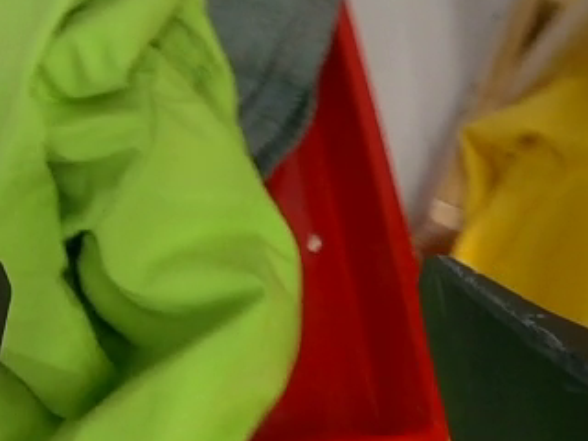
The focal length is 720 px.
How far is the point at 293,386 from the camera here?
464mm

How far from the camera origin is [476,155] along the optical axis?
0.486m

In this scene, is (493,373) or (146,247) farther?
(146,247)

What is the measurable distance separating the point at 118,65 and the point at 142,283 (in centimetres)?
11.1

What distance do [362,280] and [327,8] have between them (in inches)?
7.13

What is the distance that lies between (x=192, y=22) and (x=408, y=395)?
0.837ft

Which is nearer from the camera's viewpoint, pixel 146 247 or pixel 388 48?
pixel 146 247

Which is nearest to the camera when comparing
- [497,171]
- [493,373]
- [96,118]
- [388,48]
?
[493,373]

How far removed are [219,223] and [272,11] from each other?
5.97 inches

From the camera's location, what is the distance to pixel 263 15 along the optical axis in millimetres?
449

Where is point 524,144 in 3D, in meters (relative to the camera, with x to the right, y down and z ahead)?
(0.139, -0.047, 0.453)

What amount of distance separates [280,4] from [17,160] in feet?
0.683

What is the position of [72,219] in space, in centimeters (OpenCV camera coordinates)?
(-11.5, -0.1, 36.0)

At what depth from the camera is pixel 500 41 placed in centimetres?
55.0

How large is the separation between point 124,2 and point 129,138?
0.234 ft

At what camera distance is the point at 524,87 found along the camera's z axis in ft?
1.538

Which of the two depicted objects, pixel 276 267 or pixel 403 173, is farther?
pixel 403 173

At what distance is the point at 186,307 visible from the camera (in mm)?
366

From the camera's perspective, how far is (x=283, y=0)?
1.473ft

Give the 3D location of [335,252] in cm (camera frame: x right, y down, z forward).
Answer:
(2.6, 2.2, 50.5)

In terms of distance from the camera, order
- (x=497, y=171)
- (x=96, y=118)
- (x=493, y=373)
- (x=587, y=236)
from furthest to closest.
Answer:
(x=497, y=171), (x=587, y=236), (x=96, y=118), (x=493, y=373)

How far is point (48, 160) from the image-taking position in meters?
0.342

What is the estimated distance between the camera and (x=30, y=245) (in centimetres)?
34.4
